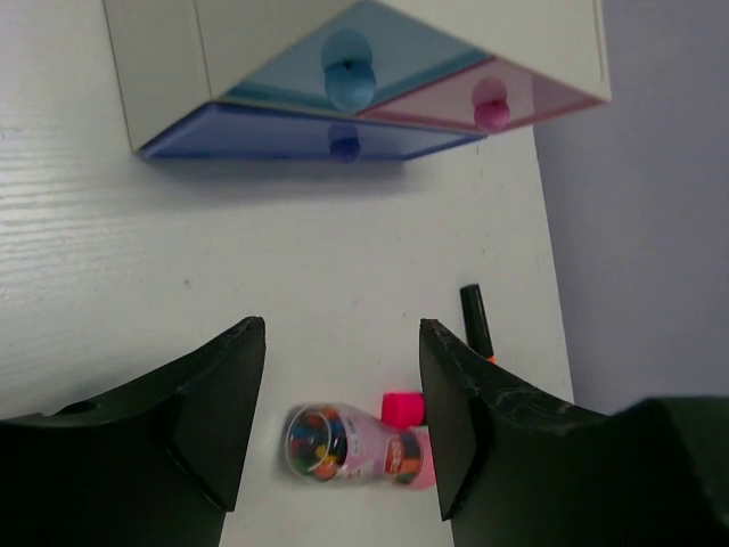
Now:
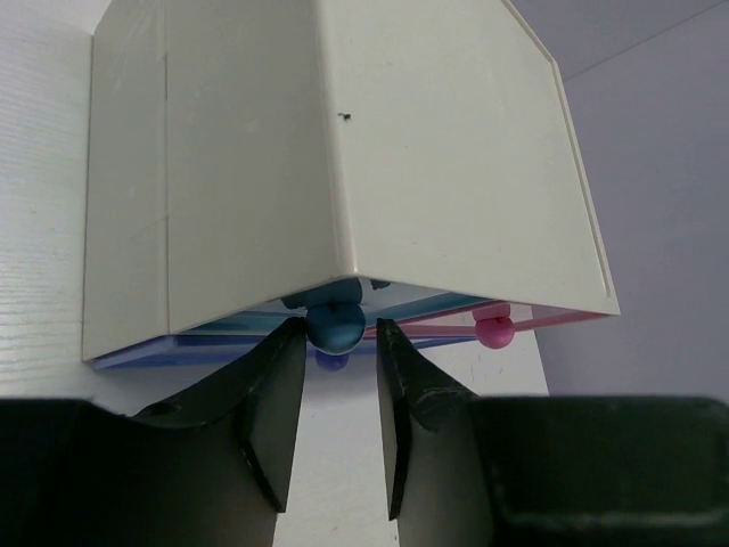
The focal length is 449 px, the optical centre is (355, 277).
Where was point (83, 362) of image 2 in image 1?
[134, 154]
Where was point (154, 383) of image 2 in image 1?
[194, 174]
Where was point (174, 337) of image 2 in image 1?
[216, 105]
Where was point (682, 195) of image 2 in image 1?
out of view
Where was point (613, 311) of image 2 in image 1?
[605, 95]
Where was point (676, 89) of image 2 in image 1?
out of view
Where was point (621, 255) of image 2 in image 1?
[632, 66]
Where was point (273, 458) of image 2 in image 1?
on the gripper
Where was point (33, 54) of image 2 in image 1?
out of view
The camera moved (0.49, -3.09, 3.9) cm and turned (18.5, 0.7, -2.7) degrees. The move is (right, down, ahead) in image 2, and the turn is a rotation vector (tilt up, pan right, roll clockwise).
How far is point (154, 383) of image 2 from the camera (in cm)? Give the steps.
In image 1: (194, 174)
Lens distortion: small
Corrected for the turn = (194, 174) rotated by (-18.5, -0.7, 2.7) degrees = (193, 313)
Parallax in y = 313 − 383 = -70 px
Pixels from centre = 313 − 277 = 36 px
Depth = (focal length × move down − pixels from centre × move ahead) ÷ parallax = (449 × (-3.09) − 36 × 3.9) ÷ (-70) = (-1387.41 − 140.4) ÷ (-70) = -1527.81 ÷ (-70) = 21.8 cm
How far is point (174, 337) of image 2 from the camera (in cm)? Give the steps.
In image 1: (216, 105)
Lens distortion: small
Corrected for the turn = (216, 105) rotated by (-18.5, -0.7, 2.7) degrees = (224, 251)
Parallax in y = 251 − 337 = -86 px
Pixels from centre = 251 − 277 = -26 px
Depth = (focal length × move down − pixels from centre × move ahead) ÷ parallax = (449 × (-3.09) − (-26) × 3.9) ÷ (-86) = (-1387.41 − (-101.4)) ÷ (-86) = -1286.01 ÷ (-86) = 15.0 cm
